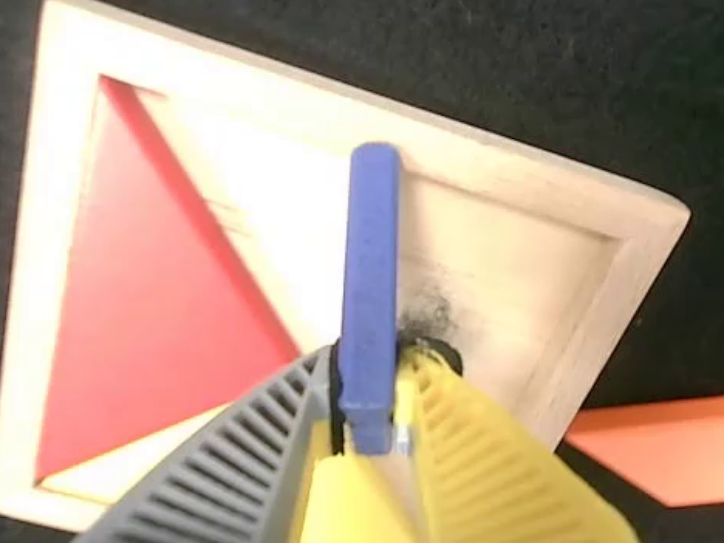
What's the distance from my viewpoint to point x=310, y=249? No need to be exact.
Approximately 14 centimeters.
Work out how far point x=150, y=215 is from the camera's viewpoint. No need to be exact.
Approximately 13 centimeters.
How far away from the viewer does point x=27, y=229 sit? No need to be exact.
Approximately 13 centimeters.
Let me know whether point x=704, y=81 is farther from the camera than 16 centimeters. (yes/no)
No.
